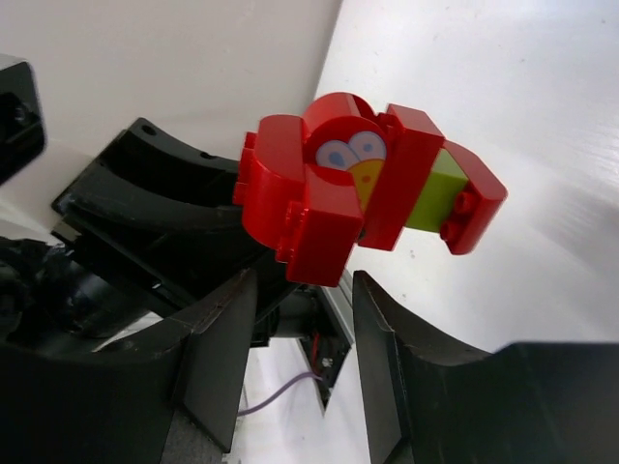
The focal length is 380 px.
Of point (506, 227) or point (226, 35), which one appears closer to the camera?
point (506, 227)

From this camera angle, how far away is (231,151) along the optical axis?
26.69 inches

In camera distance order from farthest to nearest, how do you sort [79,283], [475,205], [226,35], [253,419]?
[253,419], [226,35], [79,283], [475,205]

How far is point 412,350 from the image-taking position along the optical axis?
7.1 centimetres

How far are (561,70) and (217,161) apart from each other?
0.741ft

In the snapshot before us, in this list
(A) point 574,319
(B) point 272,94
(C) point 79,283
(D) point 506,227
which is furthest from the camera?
(B) point 272,94

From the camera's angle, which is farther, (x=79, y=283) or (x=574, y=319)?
(x=574, y=319)

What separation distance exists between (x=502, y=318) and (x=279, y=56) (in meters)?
0.539

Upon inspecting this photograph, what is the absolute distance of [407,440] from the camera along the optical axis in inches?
2.58

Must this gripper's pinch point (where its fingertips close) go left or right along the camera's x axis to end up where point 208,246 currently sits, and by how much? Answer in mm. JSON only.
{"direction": "left", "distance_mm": 44}

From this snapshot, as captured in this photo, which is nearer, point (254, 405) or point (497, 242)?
point (497, 242)

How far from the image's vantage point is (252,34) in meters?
0.598

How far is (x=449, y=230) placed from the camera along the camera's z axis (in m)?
0.174

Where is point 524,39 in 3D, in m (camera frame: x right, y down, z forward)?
(0.150, -0.138, 0.272)

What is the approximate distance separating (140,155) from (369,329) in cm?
15.8

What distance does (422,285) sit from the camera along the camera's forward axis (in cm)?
34.2

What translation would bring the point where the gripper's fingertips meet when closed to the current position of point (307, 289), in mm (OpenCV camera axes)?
(-10, 65, 385)

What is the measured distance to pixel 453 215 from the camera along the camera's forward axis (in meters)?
0.177

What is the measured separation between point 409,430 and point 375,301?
0.148ft

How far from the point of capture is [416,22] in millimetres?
403

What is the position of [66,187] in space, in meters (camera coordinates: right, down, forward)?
(-0.112, -0.019, 0.167)

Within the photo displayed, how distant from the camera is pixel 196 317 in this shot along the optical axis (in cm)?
9.3

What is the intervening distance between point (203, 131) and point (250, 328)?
1.893 feet

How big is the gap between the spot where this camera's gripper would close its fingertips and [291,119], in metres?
0.076

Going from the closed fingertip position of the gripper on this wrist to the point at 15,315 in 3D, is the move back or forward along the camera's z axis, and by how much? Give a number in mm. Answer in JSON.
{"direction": "forward", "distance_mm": 33}

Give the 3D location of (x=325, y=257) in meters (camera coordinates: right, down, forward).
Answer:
(0.003, 0.010, 0.130)

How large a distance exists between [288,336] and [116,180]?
38.2 centimetres
